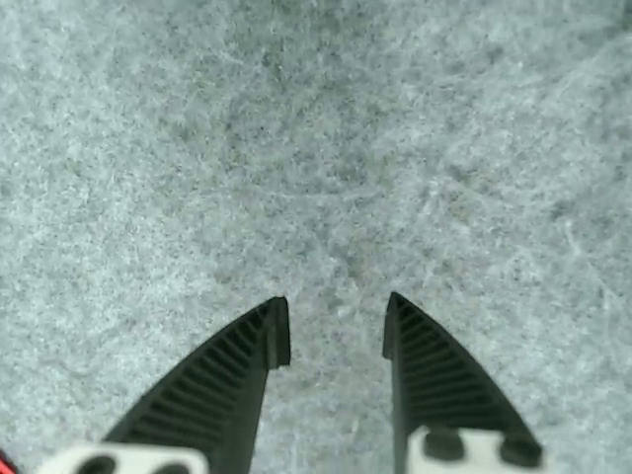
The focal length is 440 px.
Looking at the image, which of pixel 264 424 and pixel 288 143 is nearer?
pixel 288 143

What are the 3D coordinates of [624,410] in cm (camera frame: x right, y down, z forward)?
(12.9, 7.1, 18.5)

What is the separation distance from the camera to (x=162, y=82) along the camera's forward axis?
0.505ft

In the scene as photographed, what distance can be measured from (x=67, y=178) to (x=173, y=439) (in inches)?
4.76

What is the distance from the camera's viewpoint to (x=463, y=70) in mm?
151

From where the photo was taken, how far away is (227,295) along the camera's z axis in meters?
0.174

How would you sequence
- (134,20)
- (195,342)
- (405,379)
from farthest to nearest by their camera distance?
(195,342), (134,20), (405,379)

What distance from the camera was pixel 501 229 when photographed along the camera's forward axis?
166 mm

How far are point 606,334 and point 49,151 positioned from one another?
0.728 feet

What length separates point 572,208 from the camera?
0.163 meters

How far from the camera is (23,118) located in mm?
158

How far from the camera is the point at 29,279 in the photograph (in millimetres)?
175

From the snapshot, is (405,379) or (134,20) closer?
(405,379)

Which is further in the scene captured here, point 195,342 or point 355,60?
point 195,342

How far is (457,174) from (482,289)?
4.6 cm

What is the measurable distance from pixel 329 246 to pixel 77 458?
0.111 metres

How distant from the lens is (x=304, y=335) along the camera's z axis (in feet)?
0.583

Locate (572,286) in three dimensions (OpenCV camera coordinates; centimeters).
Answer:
(9.8, 1.9, 17.1)

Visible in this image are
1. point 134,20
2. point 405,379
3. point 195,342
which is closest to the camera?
point 405,379

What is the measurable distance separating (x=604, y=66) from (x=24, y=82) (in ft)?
0.652

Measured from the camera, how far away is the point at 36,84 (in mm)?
155

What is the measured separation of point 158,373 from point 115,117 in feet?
0.335

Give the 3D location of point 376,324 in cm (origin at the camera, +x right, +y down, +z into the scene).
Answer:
(2.5, 3.4, 17.6)
